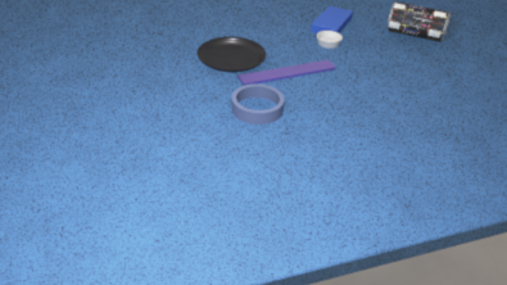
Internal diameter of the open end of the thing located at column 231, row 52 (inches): 5.4
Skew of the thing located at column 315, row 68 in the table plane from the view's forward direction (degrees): 66
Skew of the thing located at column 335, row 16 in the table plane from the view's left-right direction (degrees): 64
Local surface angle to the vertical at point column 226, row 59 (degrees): 90
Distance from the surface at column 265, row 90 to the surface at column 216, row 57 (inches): 6.8
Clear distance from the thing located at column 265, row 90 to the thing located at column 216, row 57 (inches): 2.7
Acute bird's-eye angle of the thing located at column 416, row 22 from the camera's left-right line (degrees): 24
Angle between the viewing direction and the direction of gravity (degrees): 52
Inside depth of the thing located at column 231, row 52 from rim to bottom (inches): 0.5
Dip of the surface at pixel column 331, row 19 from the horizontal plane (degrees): 0
